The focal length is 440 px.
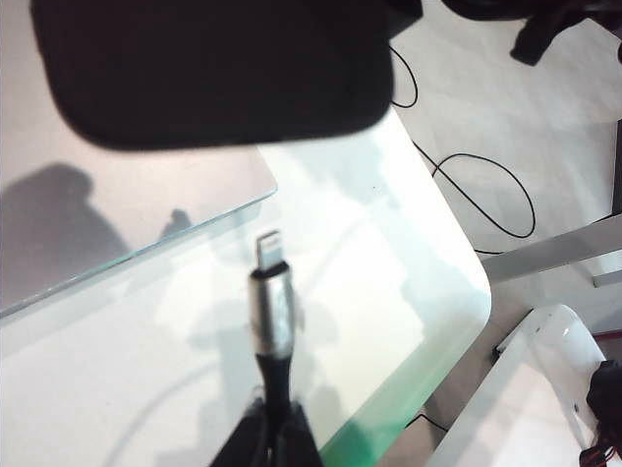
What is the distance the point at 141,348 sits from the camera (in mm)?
237

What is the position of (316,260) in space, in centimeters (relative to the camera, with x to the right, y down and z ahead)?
(0.4, 1.9, 32.5)

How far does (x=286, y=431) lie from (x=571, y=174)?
8.852 feet

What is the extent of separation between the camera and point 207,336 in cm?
25.9

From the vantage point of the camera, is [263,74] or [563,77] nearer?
[263,74]

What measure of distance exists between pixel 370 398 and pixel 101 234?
0.690 ft

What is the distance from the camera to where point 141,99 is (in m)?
0.09

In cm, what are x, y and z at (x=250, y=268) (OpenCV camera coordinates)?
(-3.9, 2.3, 28.9)

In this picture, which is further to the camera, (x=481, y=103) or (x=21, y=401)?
(x=481, y=103)

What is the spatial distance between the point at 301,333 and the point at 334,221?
0.309 feet

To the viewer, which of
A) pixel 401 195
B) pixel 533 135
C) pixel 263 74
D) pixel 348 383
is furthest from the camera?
pixel 533 135

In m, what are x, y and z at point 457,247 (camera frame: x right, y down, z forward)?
(0.143, 0.013, 0.432)

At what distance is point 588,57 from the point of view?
10.639ft

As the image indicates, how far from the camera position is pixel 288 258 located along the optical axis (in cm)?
31.1

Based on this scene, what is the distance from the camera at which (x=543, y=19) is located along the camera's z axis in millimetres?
149

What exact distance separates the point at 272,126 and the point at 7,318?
18.1 centimetres

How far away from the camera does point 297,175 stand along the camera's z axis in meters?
0.34

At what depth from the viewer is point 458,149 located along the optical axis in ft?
5.88

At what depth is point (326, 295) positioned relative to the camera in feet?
1.05

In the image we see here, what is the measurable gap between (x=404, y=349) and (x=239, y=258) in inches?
6.16

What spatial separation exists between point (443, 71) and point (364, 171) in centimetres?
175.2

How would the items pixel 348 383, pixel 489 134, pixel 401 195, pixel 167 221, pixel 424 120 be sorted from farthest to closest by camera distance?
pixel 489 134 > pixel 424 120 > pixel 401 195 > pixel 348 383 > pixel 167 221

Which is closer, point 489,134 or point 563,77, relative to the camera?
point 489,134
